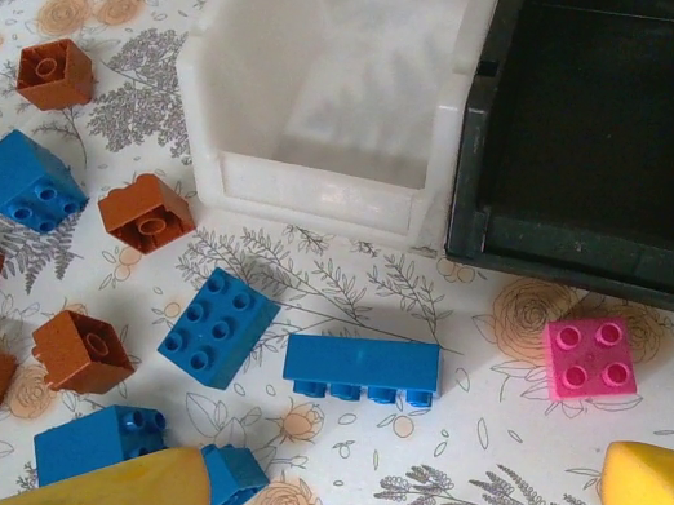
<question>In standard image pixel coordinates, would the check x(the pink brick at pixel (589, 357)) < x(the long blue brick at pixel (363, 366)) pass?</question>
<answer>No.</answer>
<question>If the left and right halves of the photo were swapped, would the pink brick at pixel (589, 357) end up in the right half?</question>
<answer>No.</answer>
